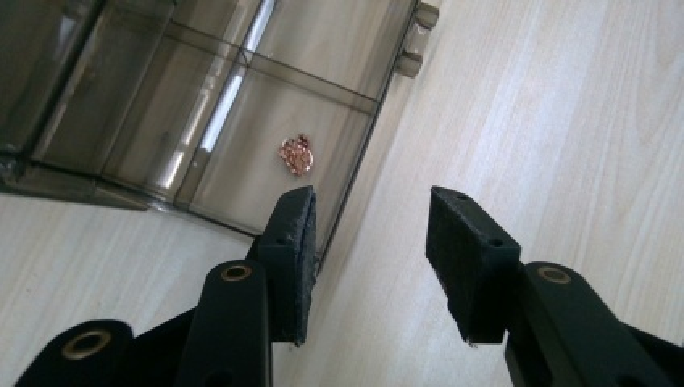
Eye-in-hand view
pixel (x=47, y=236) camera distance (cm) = 15.9
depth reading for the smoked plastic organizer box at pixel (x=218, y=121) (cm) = 16.8
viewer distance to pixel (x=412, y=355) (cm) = 16.0
